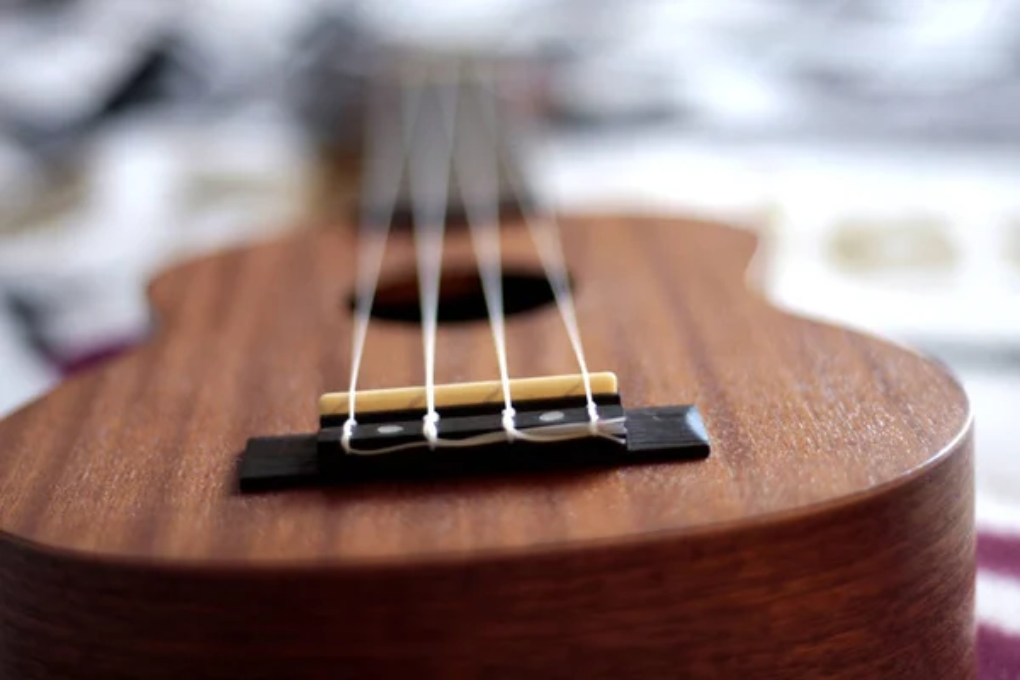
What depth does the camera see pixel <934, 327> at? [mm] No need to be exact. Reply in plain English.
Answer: Measured from the camera, pixel <934, 327> is 537 millimeters away.
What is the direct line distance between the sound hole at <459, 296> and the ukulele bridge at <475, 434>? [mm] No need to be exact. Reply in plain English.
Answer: The sound hole at <459, 296> and the ukulele bridge at <475, 434> sit about 125 millimeters from each other.
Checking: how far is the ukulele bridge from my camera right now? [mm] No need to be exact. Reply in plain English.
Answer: In this image, the depth of the ukulele bridge is roughly 355 millimeters.
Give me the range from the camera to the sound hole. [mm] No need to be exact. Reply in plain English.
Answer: The camera sees the sound hole at a depth of 478 millimeters.
